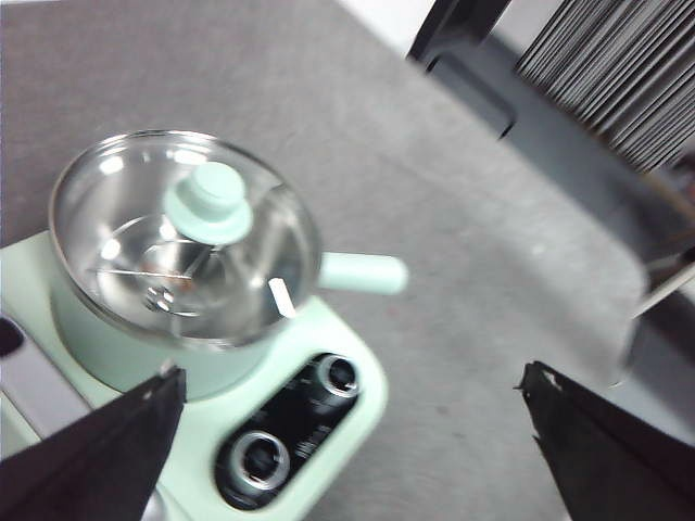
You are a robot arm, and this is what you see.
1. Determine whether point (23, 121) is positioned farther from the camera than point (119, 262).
Yes.
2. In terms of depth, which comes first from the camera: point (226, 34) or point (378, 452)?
Point (378, 452).
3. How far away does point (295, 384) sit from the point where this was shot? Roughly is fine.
364mm.
